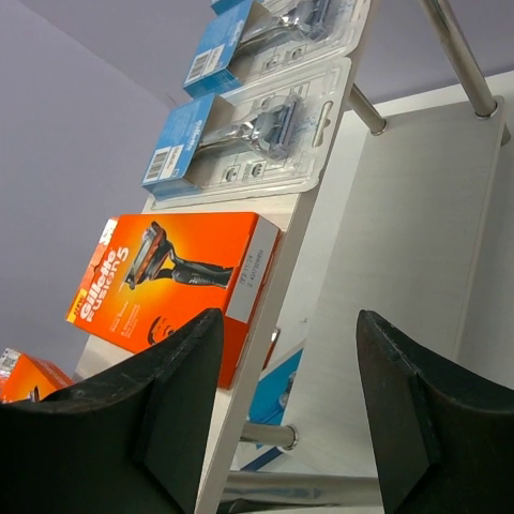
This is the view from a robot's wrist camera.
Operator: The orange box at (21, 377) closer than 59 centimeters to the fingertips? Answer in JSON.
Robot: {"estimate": true}
